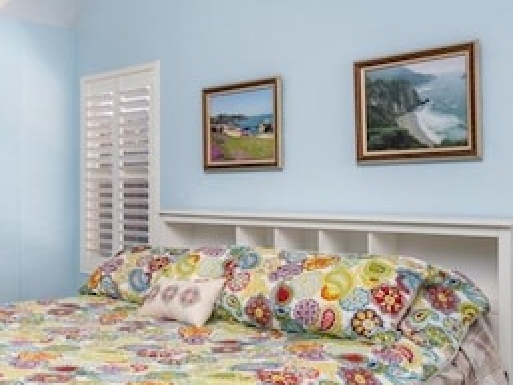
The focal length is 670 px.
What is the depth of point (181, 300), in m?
2.83
